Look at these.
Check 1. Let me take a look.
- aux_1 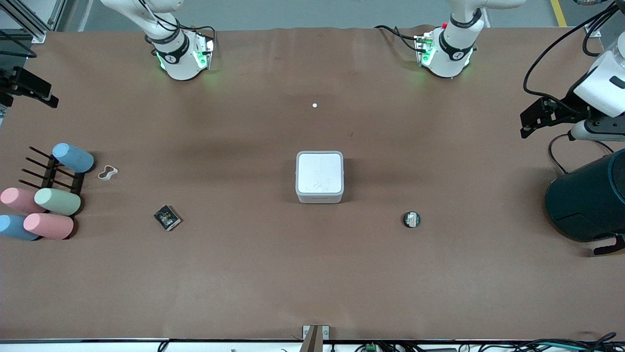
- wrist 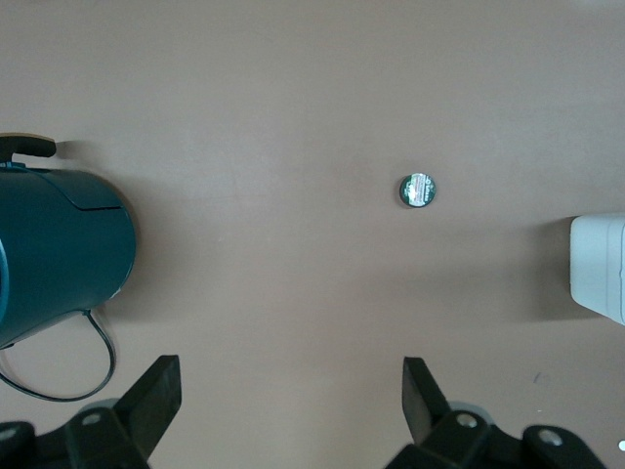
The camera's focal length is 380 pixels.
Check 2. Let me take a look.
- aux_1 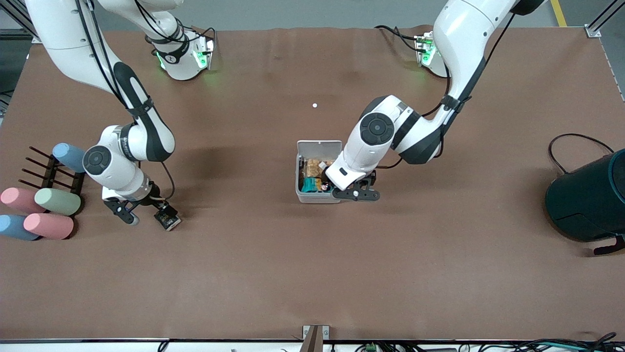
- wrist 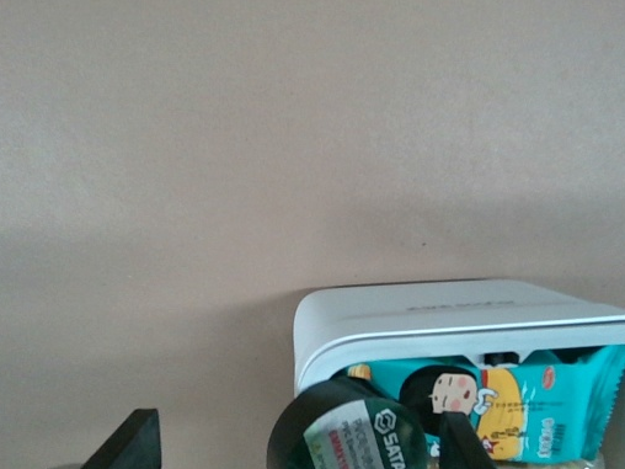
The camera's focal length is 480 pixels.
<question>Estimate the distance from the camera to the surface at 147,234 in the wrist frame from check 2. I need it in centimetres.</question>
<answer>26.6 cm</answer>
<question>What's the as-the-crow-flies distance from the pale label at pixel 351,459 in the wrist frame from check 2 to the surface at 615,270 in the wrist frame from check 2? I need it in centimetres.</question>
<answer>22.9 cm</answer>
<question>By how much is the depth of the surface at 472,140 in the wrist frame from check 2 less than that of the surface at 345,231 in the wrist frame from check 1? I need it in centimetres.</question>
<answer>33.6 cm</answer>
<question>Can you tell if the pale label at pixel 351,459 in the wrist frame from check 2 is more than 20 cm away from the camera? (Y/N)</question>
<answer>N</answer>
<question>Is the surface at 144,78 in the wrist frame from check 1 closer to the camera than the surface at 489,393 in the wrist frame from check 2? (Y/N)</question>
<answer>N</answer>
